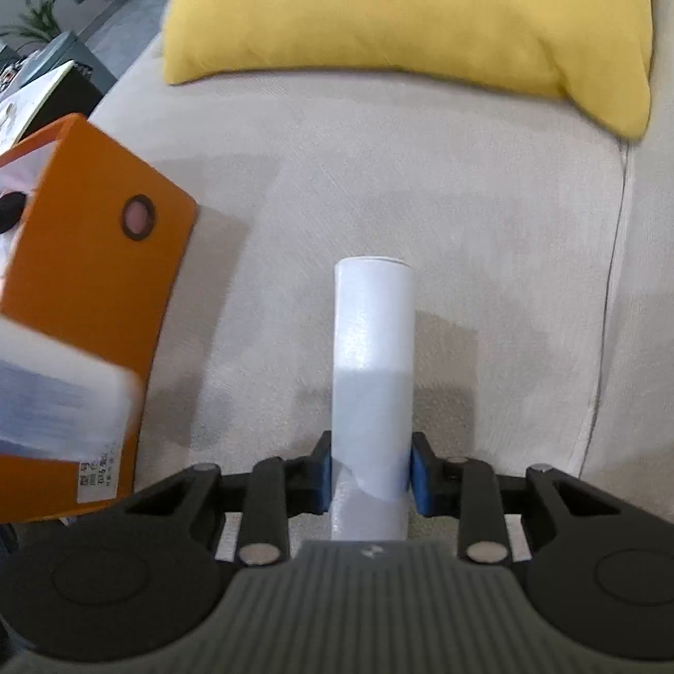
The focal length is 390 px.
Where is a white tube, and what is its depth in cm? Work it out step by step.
Position in the image: (374, 289)
Opposite edges: (332, 397), (412, 399)
Size in the image = sqrt((412 - 332)**2 + (399 - 397)**2) = 80 px
Actual size ~ 2.5 cm
Depth = focal length * actual size / size in the image = 390 * 2.5 / 80 = 12.2 cm
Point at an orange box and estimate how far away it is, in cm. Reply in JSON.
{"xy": [106, 225], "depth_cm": 16.2}
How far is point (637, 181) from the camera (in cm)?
18.0
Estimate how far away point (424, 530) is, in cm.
15.9
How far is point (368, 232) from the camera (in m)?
0.23
